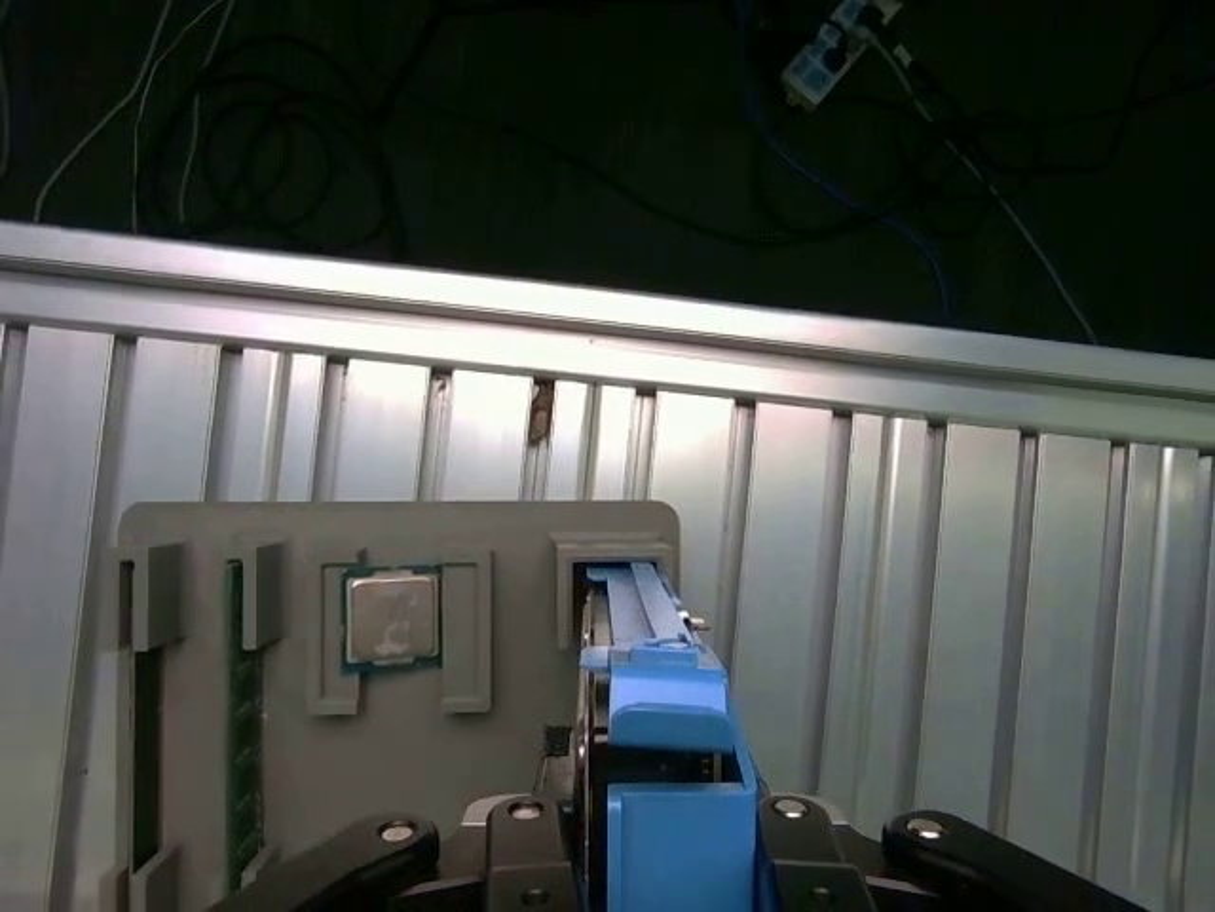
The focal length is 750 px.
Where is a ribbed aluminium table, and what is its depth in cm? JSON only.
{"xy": [912, 572], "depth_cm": 30.1}
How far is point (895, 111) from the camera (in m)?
1.151
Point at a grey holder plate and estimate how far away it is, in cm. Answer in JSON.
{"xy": [211, 534], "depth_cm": 27.2}
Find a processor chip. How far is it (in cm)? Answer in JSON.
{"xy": [393, 616], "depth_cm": 26.9}
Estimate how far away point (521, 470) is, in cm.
29.0
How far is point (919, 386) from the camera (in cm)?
30.2
